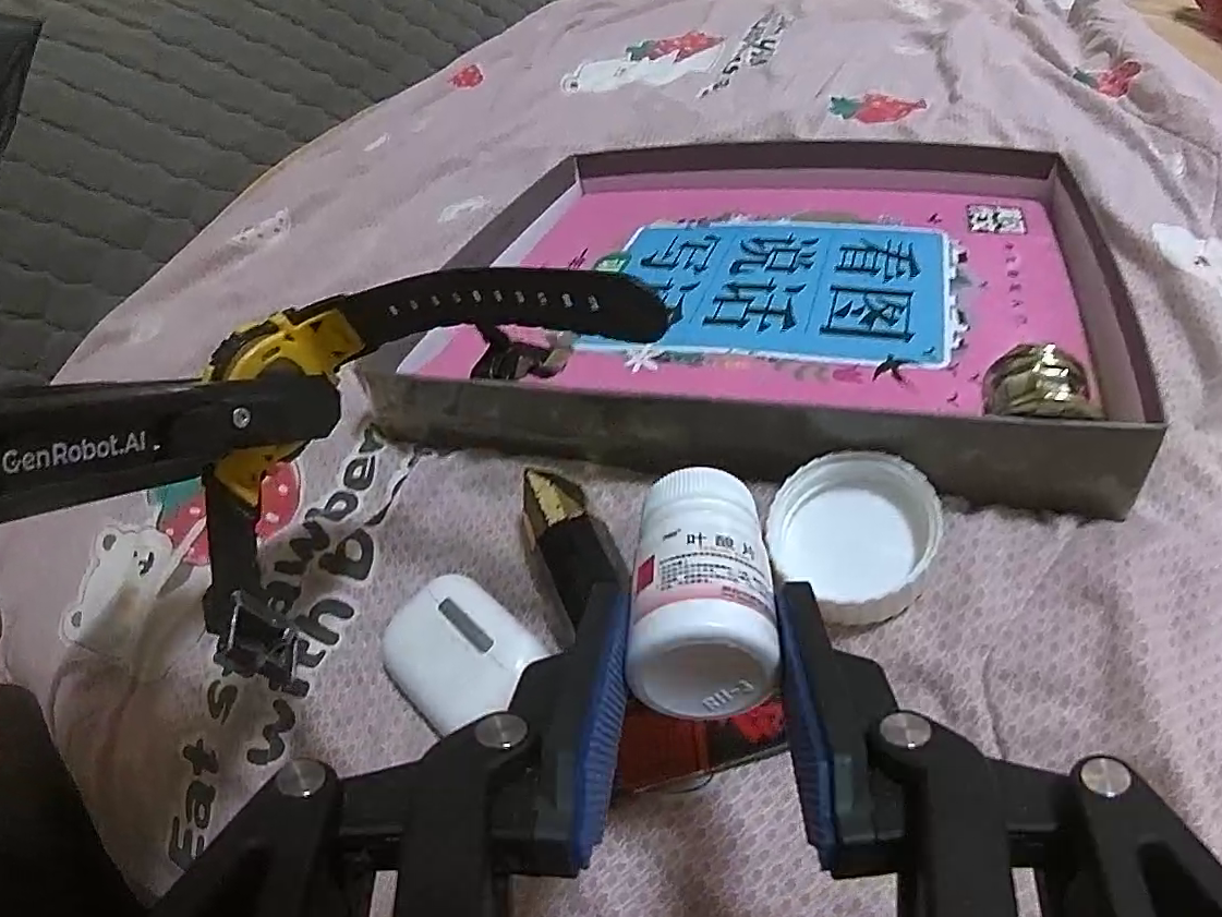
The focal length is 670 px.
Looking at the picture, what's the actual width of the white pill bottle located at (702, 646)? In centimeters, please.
I'd say 2.4 centimeters.

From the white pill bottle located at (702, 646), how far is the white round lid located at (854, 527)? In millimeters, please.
approx 103 millimeters

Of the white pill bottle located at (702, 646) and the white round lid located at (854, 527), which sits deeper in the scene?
The white round lid is farther.

